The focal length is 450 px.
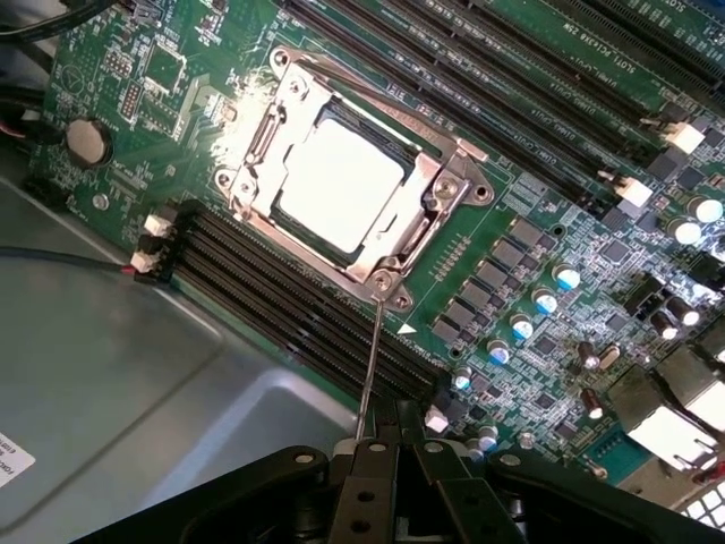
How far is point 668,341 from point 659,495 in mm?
57

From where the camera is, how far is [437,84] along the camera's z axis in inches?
6.35

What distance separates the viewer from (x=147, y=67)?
0.190 meters

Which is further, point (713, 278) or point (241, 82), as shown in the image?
point (241, 82)

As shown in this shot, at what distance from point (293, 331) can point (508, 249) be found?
0.103 m

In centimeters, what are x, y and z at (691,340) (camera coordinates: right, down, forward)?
(12.7, 2.4, 16.9)

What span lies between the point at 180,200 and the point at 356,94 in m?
0.096

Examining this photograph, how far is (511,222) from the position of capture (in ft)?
0.566

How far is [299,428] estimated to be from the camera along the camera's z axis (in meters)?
0.200

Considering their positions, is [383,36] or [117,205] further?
[117,205]

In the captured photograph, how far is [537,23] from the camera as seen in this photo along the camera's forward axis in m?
0.150

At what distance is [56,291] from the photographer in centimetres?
18.3

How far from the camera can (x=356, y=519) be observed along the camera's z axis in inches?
2.94

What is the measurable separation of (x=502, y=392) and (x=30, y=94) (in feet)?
0.883

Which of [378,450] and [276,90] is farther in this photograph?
[276,90]

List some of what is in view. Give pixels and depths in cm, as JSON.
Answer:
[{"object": "cpu", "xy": [341, 186], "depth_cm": 17.7}]

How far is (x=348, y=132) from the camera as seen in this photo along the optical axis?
17.1 cm

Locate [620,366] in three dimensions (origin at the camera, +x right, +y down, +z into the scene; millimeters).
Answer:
(105, 37, 180)
